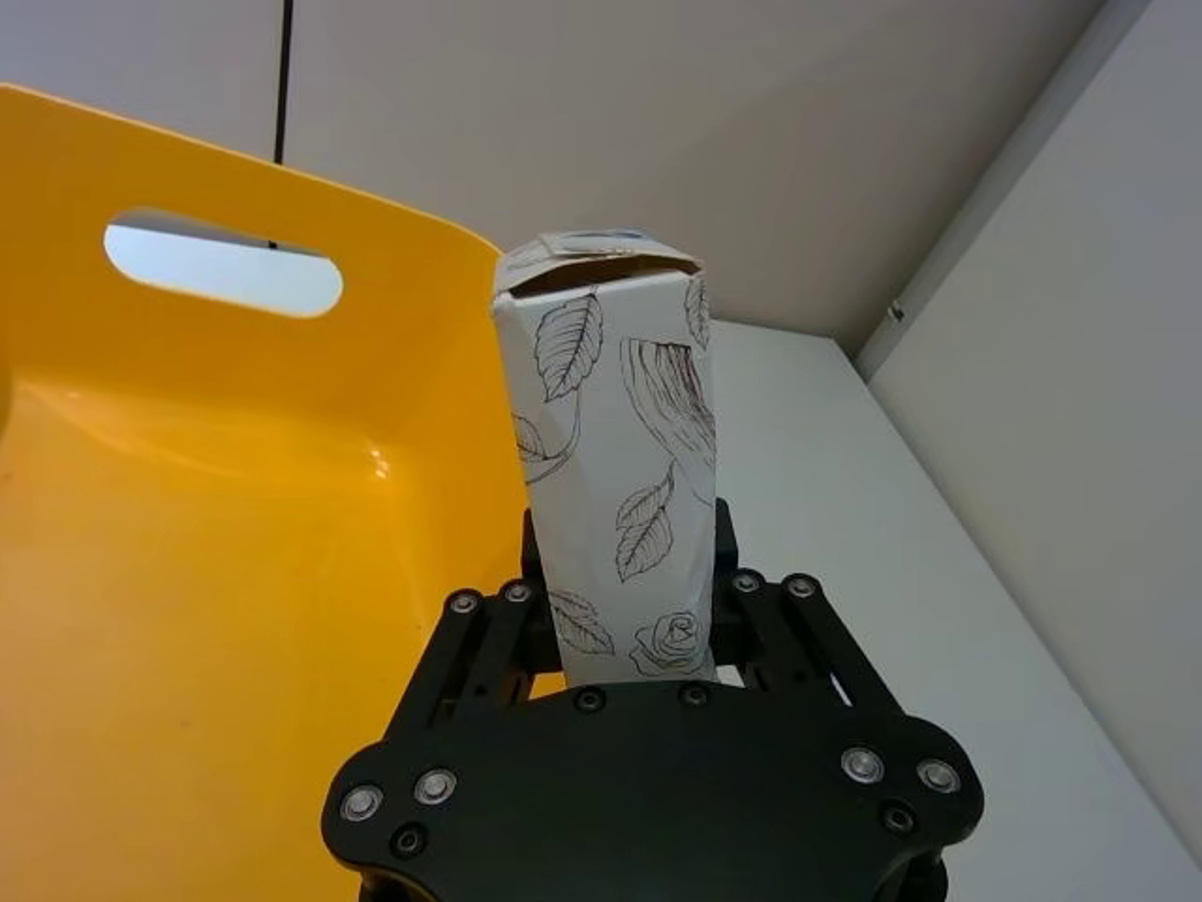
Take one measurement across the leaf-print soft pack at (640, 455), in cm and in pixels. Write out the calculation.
Physical size ≈ 3.3 cm
Endpoints: (524, 462), (717, 451)
Size in pixels = √((717 − 524)² + (462 − 451)²) = 193 px
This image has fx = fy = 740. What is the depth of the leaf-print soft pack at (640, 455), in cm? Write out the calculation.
Depth = focal length × physical size ÷ size in pixels = 740 × 3.3 ÷ 193 = 12.7 cm
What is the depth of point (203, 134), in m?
0.390
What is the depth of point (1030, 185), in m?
0.488
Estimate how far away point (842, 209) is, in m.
0.523
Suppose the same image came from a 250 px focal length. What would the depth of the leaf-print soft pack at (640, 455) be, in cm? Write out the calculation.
Depth = focal length × physical size ÷ size in pixels = 250 × 3.3 ÷ 193 = 4.3 cm
